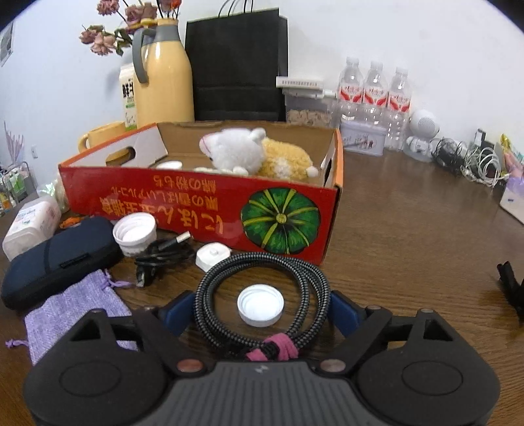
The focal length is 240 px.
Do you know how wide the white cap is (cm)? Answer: 3.0
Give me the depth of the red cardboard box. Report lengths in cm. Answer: 18.8
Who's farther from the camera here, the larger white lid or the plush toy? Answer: plush toy
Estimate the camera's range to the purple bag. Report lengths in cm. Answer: 13.9
